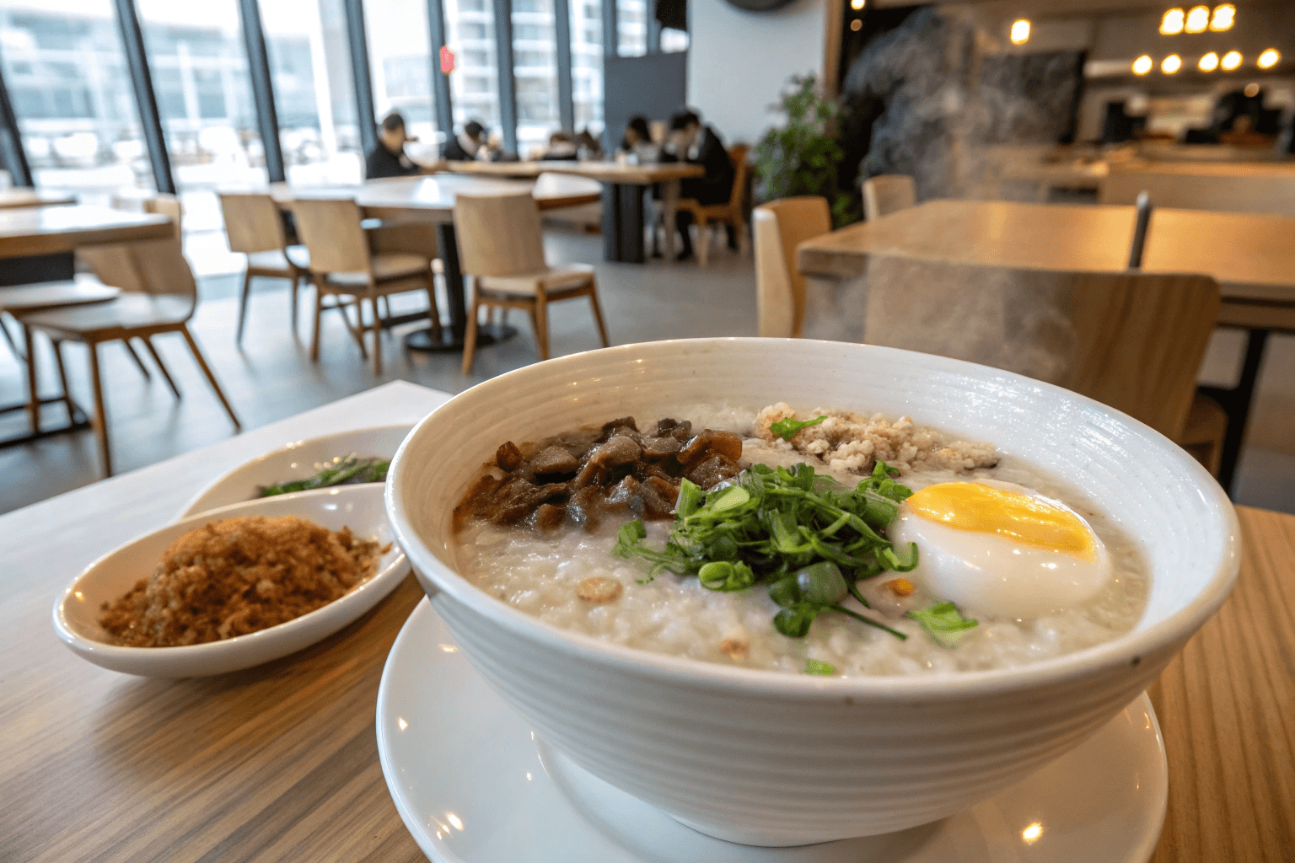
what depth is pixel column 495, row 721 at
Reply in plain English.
Estimated at 20.1 centimeters.
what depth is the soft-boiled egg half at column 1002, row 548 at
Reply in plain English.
Estimated at 22.1 centimeters.
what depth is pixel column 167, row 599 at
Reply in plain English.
Estimated at 25.7 centimeters.
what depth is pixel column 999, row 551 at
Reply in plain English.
Estimated at 22.0 centimeters.
